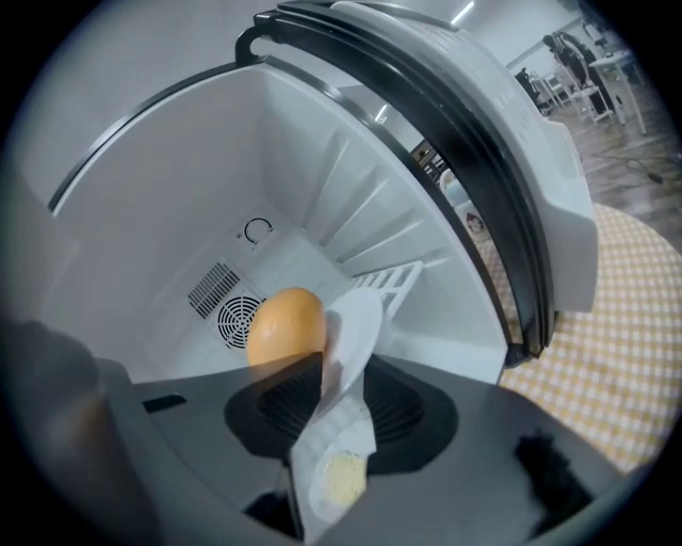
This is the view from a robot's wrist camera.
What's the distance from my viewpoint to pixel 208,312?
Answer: about 20.3 centimeters
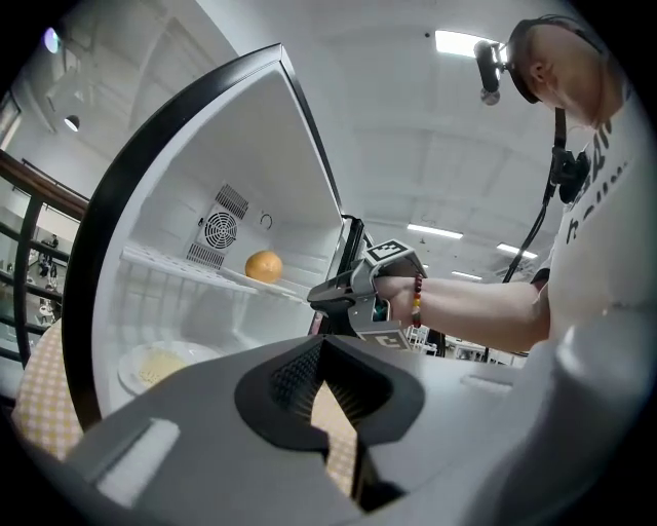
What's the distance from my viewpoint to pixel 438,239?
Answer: about 333.2 centimeters
